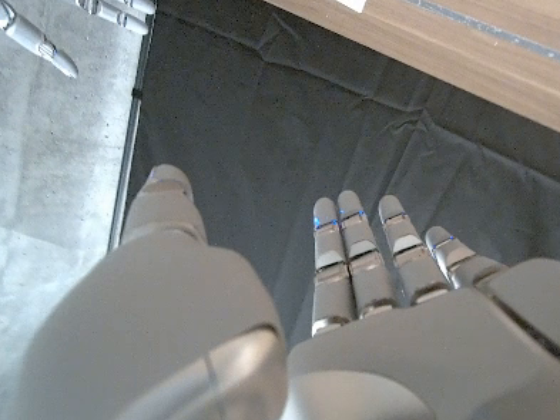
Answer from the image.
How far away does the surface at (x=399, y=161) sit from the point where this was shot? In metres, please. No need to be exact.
0.63 metres
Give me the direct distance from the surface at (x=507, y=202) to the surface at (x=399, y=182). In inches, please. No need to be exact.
8 inches
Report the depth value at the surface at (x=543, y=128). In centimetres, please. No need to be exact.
49 centimetres
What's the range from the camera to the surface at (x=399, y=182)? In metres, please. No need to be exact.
0.63 metres
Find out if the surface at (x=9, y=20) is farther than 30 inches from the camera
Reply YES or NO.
NO
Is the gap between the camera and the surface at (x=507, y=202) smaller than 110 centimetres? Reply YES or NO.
YES
